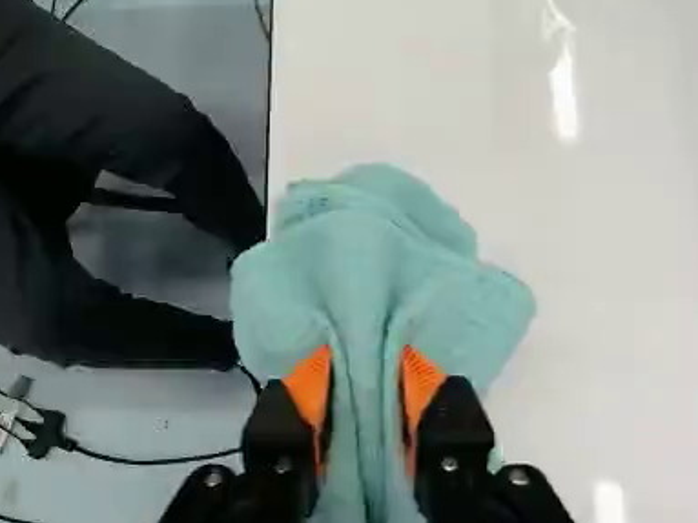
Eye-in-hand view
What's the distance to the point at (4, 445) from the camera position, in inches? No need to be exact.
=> Close to 42 inches.
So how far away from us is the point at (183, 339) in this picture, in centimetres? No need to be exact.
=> I'd say 79 centimetres.
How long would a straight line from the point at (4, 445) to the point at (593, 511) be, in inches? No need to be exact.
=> approx 52 inches
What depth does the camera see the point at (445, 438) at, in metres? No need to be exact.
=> I'd estimate 0.12 metres.
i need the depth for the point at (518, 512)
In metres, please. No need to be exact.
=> I'd estimate 0.11 metres.
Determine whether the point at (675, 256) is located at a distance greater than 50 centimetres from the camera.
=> no
